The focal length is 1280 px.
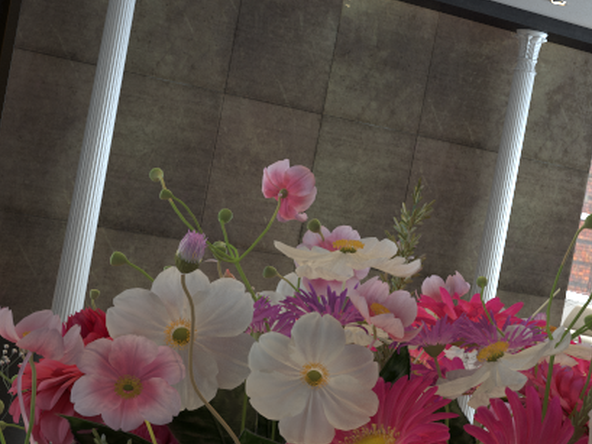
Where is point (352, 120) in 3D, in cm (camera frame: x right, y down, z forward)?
(40, -71, 899)

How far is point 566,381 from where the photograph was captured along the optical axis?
1.87 feet

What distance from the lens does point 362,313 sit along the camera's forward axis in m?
0.53

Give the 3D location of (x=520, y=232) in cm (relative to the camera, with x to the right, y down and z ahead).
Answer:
(170, 8, 959)

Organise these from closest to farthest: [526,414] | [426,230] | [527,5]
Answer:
[526,414]
[527,5]
[426,230]

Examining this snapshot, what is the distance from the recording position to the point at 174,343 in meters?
0.58

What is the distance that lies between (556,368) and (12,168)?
7.80 metres

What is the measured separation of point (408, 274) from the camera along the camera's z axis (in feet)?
1.97

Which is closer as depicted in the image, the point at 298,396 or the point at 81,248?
the point at 298,396

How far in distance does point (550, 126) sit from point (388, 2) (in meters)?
1.63

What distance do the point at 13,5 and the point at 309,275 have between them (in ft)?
25.5

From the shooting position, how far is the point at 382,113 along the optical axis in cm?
906

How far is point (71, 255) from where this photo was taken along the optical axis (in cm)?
803

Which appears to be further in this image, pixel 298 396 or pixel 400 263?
pixel 400 263

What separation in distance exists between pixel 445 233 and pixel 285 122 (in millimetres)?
1489

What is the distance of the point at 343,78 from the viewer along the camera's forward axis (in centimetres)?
893

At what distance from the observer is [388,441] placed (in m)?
0.52

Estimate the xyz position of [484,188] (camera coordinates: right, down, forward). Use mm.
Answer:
(1394, -247, 9433)

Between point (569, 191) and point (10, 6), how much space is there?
431 centimetres

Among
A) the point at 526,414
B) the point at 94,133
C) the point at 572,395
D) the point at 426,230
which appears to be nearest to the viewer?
the point at 526,414

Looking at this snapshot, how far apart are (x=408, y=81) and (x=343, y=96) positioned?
52 centimetres

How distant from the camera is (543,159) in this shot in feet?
31.5

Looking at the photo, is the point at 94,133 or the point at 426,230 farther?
the point at 426,230
